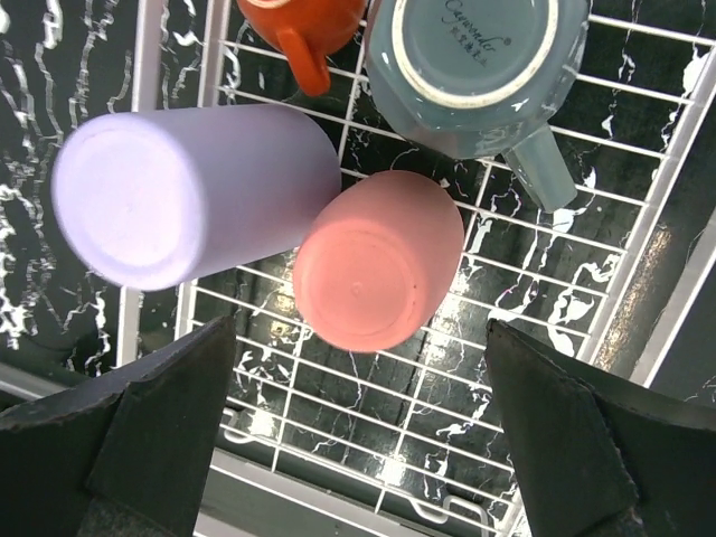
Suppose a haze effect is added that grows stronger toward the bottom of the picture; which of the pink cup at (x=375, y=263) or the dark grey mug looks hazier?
The pink cup
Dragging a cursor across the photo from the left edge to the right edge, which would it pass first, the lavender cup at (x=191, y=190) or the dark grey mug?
The lavender cup
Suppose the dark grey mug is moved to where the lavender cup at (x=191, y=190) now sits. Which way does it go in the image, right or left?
Left
